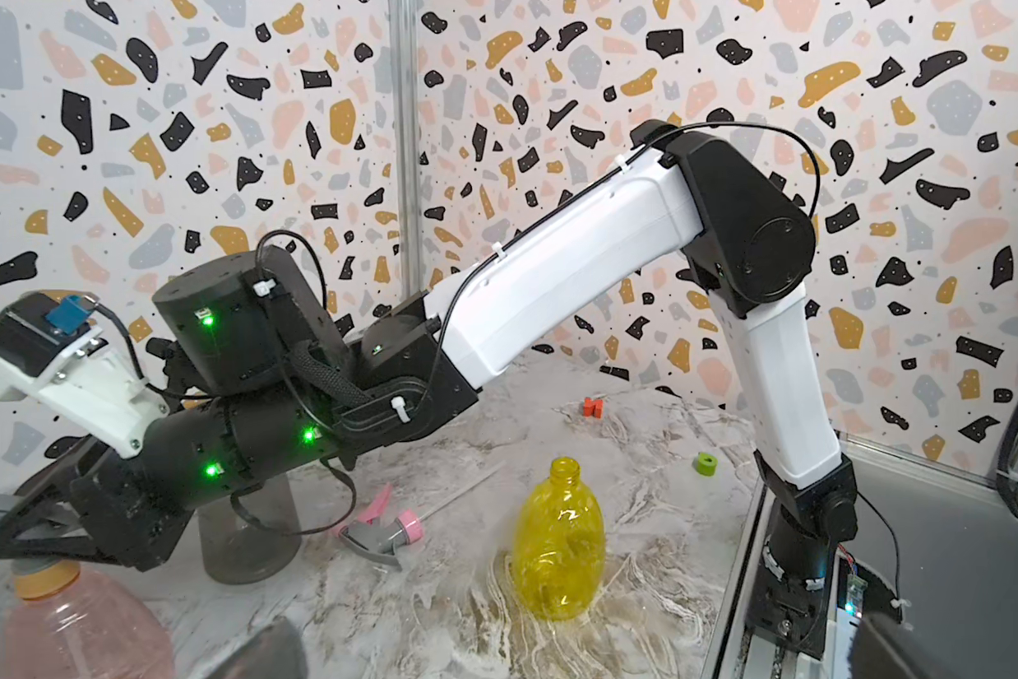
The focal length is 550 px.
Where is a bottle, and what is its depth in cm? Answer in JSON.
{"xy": [559, 538], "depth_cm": 48.9}
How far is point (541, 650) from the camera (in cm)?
48.3
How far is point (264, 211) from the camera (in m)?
0.80
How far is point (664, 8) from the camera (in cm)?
77.3
